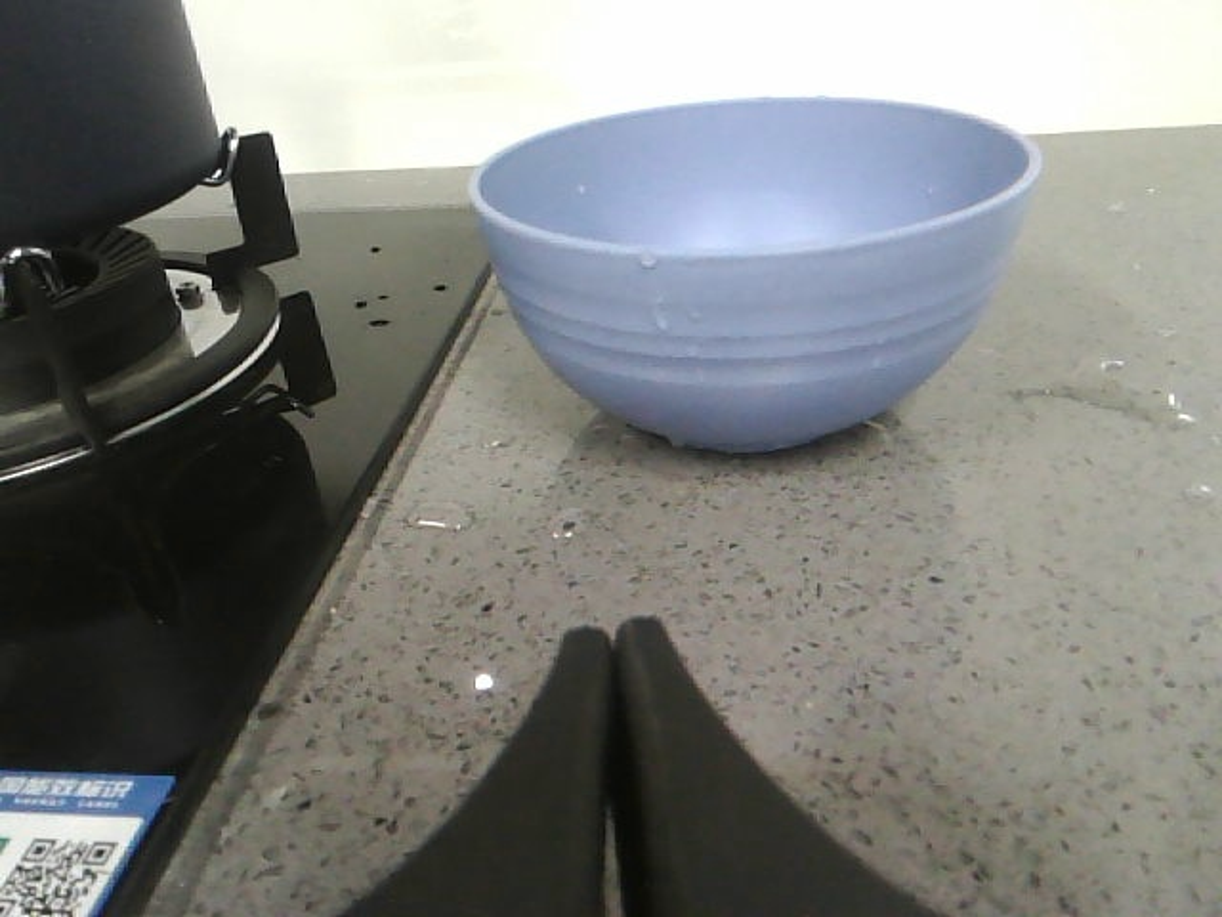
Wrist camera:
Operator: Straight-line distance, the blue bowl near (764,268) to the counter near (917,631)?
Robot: Around 3.2 in.
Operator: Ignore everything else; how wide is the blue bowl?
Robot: Around 4.7 in.
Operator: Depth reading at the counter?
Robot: Around 7.8 in.
